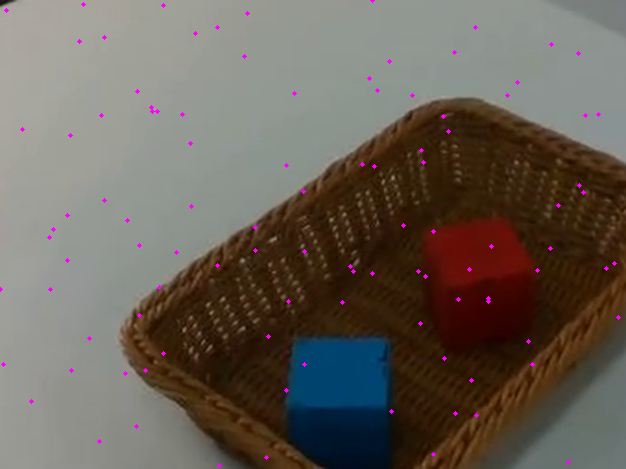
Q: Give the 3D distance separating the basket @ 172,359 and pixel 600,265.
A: 26.0 cm
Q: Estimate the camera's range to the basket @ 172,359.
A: 59.4 cm
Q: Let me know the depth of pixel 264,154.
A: 79.5 cm
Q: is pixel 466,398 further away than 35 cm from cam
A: Yes
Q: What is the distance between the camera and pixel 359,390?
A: 53.4 cm
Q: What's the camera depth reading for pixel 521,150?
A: 68.9 cm
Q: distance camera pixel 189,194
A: 76.3 cm
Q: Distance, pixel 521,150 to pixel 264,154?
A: 19.2 cm
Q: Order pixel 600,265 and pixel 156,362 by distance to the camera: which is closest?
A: Pixel 156,362
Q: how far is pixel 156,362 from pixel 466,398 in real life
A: 16.6 cm
